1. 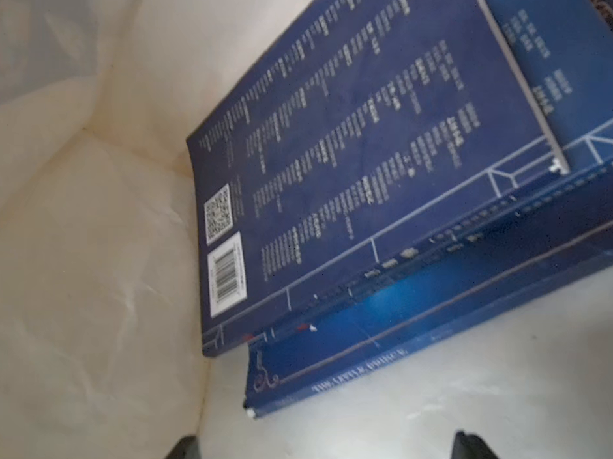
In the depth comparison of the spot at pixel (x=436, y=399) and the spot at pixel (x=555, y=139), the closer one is the spot at pixel (x=555, y=139).
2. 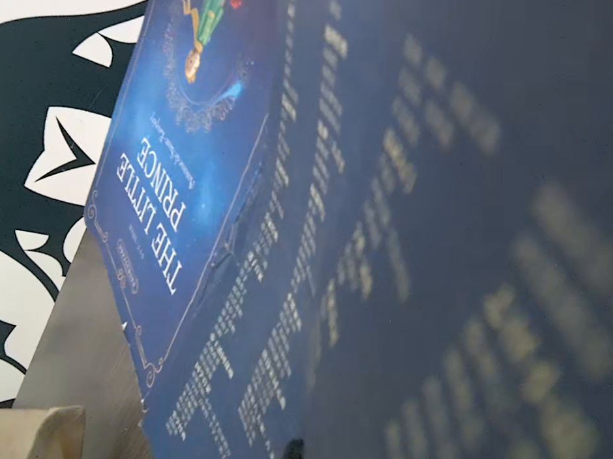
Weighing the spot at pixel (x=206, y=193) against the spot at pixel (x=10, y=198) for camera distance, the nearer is the spot at pixel (x=206, y=193).
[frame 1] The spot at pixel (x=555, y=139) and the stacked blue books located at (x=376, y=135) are 68 millimetres apart.
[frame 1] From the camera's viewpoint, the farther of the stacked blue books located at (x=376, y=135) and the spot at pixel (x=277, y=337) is the spot at pixel (x=277, y=337).
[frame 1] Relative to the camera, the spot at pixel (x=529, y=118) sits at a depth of 132 millimetres.
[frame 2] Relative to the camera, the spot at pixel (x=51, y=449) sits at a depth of 326 millimetres.
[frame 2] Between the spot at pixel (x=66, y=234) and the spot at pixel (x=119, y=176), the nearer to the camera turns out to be the spot at pixel (x=119, y=176).
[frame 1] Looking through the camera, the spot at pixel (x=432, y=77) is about 160 millimetres away.
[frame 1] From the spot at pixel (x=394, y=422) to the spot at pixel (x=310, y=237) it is 78 millimetres.
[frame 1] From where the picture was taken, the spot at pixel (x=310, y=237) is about 191 millimetres away.
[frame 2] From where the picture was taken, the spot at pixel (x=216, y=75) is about 177 millimetres away.
